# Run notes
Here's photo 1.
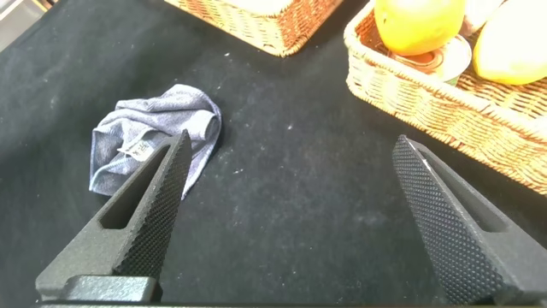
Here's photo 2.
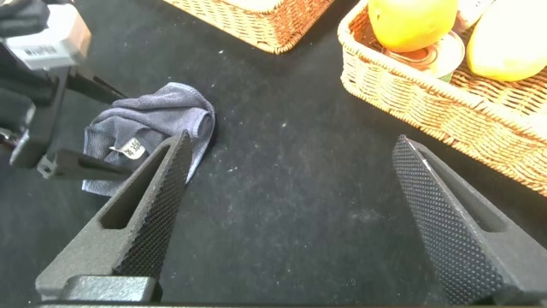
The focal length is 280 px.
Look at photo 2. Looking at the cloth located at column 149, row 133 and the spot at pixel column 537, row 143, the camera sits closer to the spot at pixel column 537, row 143.
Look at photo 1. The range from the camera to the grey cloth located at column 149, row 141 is 29.5 cm.
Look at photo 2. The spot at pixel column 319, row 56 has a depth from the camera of 33.1 cm.
